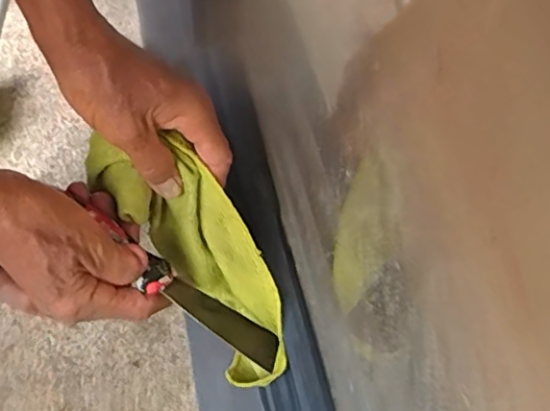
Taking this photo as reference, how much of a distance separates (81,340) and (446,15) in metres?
0.56

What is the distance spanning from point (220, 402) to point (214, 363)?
0.098 feet

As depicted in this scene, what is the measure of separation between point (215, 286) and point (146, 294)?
0.194 feet

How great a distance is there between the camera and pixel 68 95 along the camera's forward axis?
361mm

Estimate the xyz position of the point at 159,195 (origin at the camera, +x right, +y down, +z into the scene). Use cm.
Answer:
(-8.3, -0.7, 42.3)

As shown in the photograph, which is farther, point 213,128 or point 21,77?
point 21,77

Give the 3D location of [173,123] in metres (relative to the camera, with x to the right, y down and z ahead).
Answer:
(-0.065, -0.053, 0.380)

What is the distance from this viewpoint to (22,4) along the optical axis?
0.34m

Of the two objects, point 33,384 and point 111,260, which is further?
point 33,384

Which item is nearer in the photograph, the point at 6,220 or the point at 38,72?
the point at 6,220

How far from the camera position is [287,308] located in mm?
430

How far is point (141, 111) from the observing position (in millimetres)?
363

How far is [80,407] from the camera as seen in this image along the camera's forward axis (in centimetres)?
69.1

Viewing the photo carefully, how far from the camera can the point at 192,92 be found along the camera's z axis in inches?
14.78

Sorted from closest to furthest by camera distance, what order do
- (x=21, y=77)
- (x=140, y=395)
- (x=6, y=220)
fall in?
(x=6, y=220) → (x=140, y=395) → (x=21, y=77)

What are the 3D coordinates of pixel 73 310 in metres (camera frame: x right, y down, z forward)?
(-0.123, 0.064, 0.361)

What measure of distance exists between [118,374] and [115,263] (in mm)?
388

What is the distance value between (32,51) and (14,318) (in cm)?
49.2

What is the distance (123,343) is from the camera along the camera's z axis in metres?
0.73

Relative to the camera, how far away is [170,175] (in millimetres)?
401

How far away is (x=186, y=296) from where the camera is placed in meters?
0.41

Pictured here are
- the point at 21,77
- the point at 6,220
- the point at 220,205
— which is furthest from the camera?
the point at 21,77

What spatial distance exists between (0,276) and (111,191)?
0.41m
